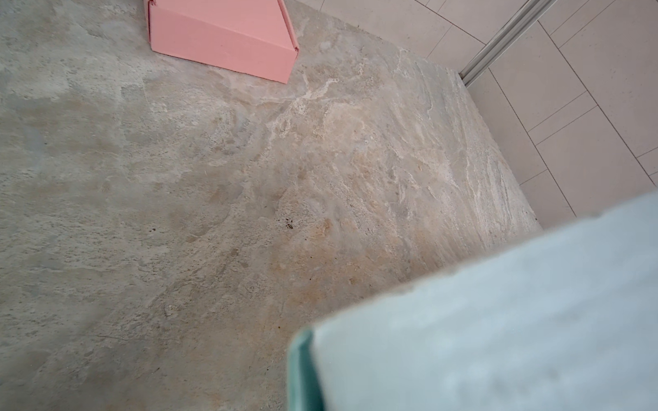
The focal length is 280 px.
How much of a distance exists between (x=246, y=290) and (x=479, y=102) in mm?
804

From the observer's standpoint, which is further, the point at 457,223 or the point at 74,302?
the point at 457,223

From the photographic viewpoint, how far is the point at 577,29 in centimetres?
61.4

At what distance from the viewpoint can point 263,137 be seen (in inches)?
12.38

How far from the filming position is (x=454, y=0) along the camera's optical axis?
2.016 ft

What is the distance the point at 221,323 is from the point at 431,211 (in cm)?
32.3

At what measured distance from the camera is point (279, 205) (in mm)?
282

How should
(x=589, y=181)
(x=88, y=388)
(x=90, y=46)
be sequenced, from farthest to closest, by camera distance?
(x=589, y=181)
(x=90, y=46)
(x=88, y=388)

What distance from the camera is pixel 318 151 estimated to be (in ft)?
1.142

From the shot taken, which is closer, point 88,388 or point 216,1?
point 88,388

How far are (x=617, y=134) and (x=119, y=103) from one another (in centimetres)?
81.1

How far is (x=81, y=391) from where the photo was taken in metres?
0.154

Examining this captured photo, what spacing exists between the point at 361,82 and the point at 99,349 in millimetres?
459

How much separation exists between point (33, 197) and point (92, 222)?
0.036 metres

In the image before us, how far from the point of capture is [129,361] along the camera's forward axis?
0.558 ft

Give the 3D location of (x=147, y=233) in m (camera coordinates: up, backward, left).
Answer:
(-0.020, -0.212, 0.138)

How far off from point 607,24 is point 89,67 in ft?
2.809

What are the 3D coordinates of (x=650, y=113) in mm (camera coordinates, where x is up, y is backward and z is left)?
(157, -517, -594)

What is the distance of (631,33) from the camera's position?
1.794 feet

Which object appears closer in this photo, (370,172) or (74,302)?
(74,302)

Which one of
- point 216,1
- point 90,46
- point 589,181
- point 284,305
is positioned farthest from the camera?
point 589,181

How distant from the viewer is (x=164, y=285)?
200mm

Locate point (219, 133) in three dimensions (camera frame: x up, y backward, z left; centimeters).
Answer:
(6.6, -28.7, 11.0)
